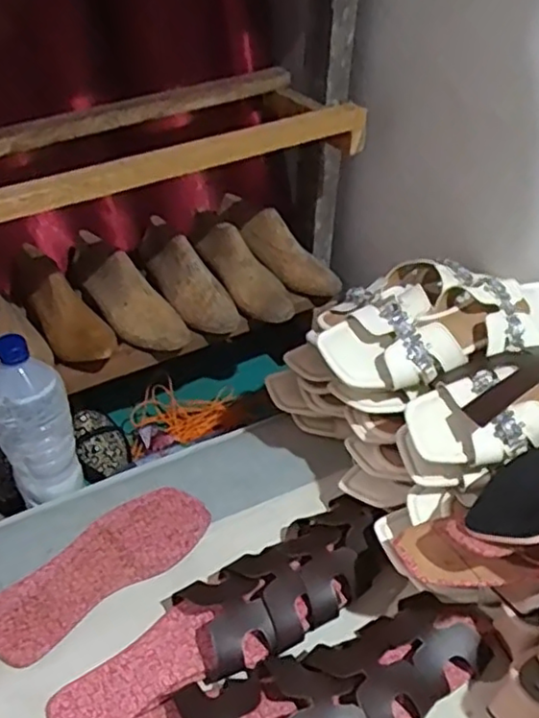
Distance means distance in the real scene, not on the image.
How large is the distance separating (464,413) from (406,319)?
0.352 ft

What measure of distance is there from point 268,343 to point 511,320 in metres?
0.555

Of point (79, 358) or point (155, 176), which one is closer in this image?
point (155, 176)

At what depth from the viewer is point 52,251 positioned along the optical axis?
1023 mm

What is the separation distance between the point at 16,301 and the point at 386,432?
57.2cm

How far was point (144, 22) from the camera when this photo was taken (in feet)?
3.378

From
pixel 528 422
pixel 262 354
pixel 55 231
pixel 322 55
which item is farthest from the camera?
pixel 262 354

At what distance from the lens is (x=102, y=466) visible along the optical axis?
0.933 metres

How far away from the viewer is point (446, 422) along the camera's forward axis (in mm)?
594

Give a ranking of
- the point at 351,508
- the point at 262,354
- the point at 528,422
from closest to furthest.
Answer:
the point at 528,422 < the point at 351,508 < the point at 262,354

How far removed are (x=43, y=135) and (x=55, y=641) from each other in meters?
0.568

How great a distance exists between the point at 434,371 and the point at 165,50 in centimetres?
71.2

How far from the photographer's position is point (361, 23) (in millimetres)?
869

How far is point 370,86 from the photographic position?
0.924 meters

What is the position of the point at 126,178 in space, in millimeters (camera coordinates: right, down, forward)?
(-146, -182, 693)

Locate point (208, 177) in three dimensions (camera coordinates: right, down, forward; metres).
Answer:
(-0.097, -0.285, 1.082)

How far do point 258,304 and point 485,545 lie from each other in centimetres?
48.6

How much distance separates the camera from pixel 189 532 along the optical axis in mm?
687

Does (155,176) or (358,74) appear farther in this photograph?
(358,74)

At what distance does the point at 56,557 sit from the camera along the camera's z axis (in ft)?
2.167

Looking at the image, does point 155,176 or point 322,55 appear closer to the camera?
point 155,176

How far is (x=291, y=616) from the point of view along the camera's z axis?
589 millimetres

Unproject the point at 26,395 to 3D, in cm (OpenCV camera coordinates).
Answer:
(-25.6, 4.0, 69.0)
